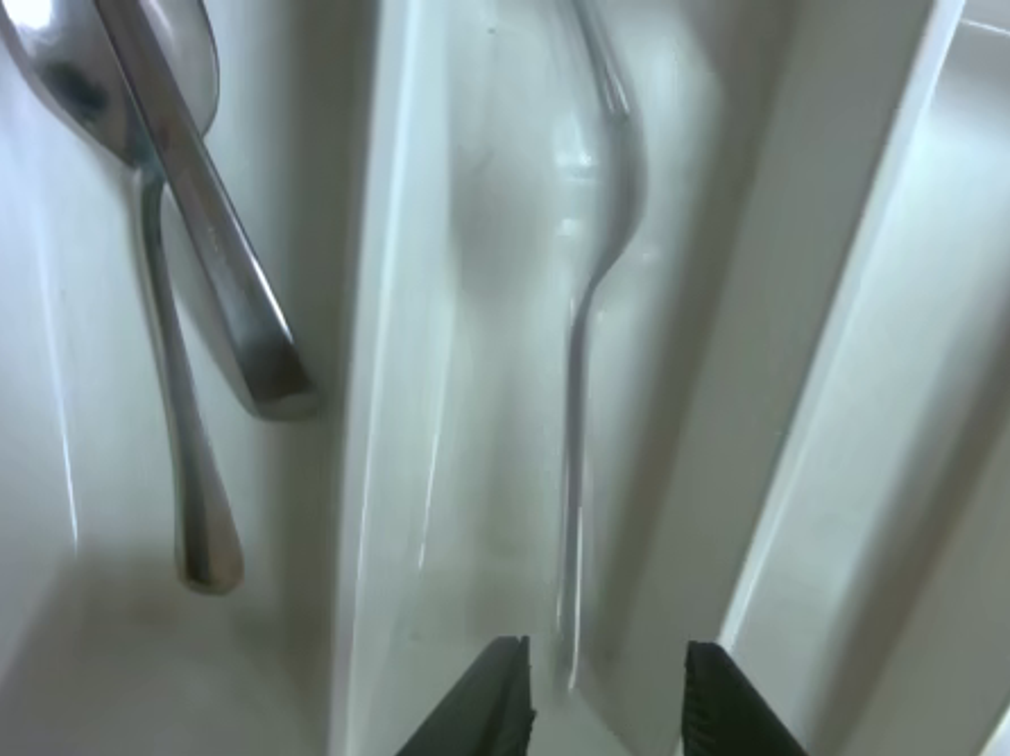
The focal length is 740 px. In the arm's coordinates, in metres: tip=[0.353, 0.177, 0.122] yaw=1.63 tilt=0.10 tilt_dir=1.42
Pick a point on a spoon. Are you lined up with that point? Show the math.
Spoon: pixel (60, 44)
Where the gripper would land: (559, 328)
Offset right in the picture ~ -0.112 m
Offset up in the picture ~ 0.074 m
Picture right, in the arm's axes = (cos(yaw), sin(yaw)) = (cos(1.63), sin(1.63)) = (-0.059, 0.998)
Picture up, in the arm's axes = (-sin(yaw), cos(yaw)) = (-0.998, -0.059)
Move = offset right * picture right + offset up * picture up = -0.112 * (-0.059, 0.998) + 0.074 * (-0.998, -0.059) = (-0.067, -0.116) m
Target = tip + move = (0.353, 0.177) + (-0.067, -0.116) = (0.286, 0.061) m
Length of the move = sqrt((-0.067)**2 + (-0.116)**2) = 0.134 m
Lined up (within 0.02 m)? 0.134 >= 0.02, so no
